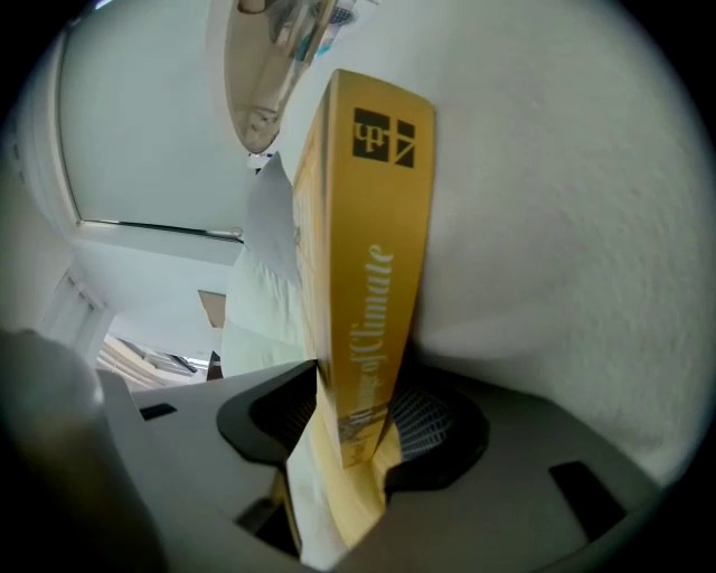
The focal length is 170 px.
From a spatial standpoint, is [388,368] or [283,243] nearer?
[388,368]

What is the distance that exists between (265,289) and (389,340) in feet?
1.296

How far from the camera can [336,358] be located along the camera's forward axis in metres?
0.062

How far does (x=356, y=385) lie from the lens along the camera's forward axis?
0.069 m

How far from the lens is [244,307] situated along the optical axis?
41.2 centimetres

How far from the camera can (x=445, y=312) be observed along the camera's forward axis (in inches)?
2.39

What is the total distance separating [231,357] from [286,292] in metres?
0.306

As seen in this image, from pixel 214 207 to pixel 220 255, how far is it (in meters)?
0.337

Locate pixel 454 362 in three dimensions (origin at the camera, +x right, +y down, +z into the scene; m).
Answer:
(0.049, 0.039, 0.073)

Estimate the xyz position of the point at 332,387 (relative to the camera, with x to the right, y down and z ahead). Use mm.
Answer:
(-11, 46, 68)

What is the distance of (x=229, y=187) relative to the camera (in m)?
0.827

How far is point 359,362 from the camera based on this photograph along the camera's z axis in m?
0.065

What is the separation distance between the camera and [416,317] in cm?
7.9

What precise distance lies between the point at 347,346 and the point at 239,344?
506mm

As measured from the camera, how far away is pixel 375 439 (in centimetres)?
9.2

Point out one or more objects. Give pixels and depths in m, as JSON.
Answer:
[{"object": "book", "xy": [364, 269], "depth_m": 0.054}]

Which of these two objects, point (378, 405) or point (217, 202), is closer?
point (378, 405)

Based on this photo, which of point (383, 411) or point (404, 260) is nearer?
point (404, 260)
